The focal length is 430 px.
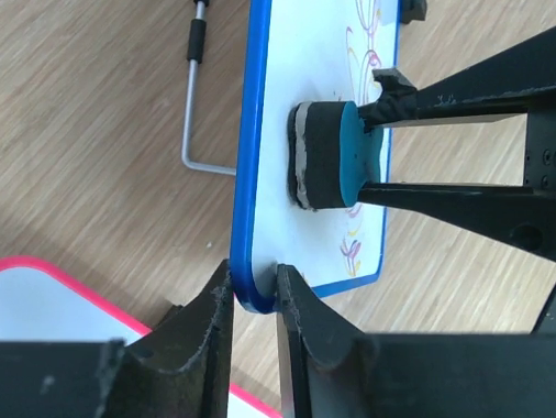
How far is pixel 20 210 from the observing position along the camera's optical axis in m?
0.244

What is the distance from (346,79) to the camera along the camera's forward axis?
0.204 meters

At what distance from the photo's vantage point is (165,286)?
27.5cm

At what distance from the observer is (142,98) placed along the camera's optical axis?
0.896ft

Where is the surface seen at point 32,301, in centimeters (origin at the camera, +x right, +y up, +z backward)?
(-12.4, -4.7, -21.3)

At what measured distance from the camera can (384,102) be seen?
16.2cm

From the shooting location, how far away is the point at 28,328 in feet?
0.682

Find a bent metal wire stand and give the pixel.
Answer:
(193, 86)

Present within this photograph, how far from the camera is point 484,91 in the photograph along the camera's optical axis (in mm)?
137

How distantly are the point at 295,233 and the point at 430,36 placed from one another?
284mm

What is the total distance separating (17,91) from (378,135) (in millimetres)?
206

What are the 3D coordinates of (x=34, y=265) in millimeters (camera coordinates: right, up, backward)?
(-126, -29, -219)

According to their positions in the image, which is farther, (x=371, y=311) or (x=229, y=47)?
(x=371, y=311)

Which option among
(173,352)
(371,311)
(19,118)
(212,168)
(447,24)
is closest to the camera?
(173,352)

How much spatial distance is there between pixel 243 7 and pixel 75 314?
22.7cm

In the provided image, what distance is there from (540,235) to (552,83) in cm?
4.3

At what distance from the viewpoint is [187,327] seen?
8.8 cm

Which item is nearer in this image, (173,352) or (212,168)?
(173,352)
